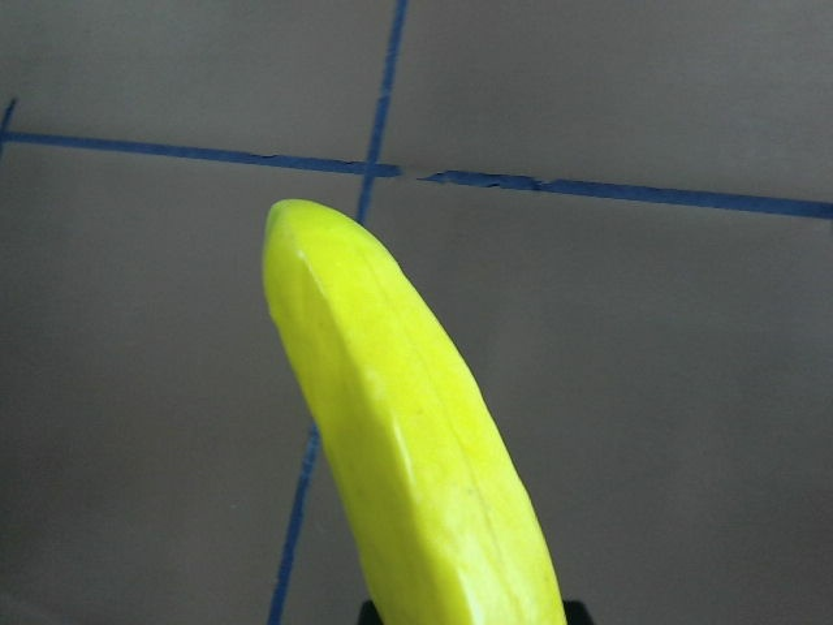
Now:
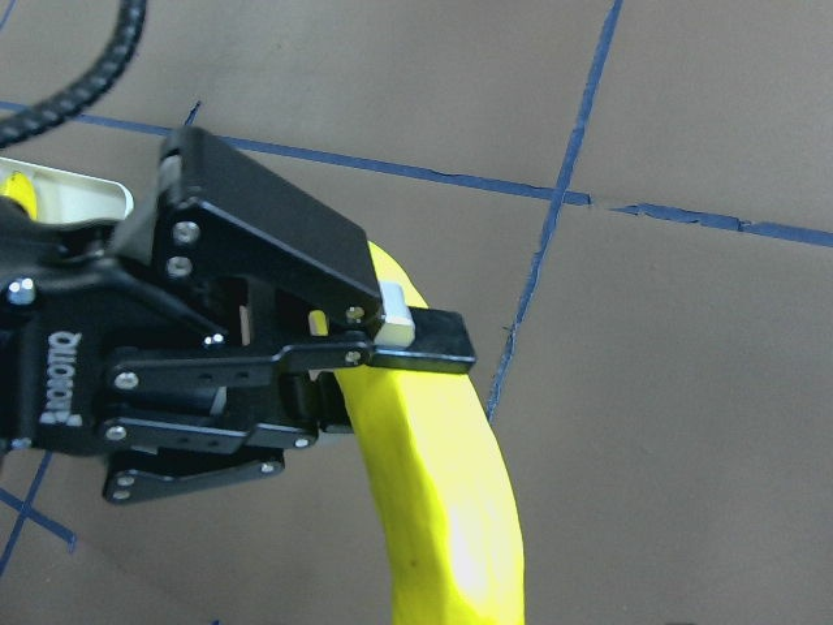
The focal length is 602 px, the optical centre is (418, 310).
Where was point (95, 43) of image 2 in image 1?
out of view
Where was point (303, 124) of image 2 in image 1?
[120, 114]
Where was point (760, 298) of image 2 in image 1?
[556, 255]
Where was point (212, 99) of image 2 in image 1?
[27, 95]
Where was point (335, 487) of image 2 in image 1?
[185, 484]
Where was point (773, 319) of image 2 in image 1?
[568, 274]
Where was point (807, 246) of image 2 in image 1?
[595, 199]
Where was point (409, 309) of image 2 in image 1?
moved
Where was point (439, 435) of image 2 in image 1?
moved
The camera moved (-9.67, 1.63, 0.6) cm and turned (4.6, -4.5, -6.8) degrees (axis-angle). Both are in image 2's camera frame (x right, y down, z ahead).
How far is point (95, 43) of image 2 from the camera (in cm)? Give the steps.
Same point in image 1: out of view, so can't triangulate
Depth ≈ 72.1 cm
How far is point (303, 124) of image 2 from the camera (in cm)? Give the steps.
Same point in image 1: (120, 114)
Lens distortion: small
Without the rotation = (120, 114) rotated by (-4.6, 4.5, 6.8) degrees = (204, 143)
Disparity in x = 204 - 303 = -99 px
Pixels from centre = 204 - 418 = -214 px
Depth = (focal length * move right - pixels from centre * move ahead) / disparity = (602 * (-9.67) - (-214) * 0.6) / (-99) = (-5821.34 - (-128.4)) / (-99) = -5692.94 / (-99) = 57.5 cm
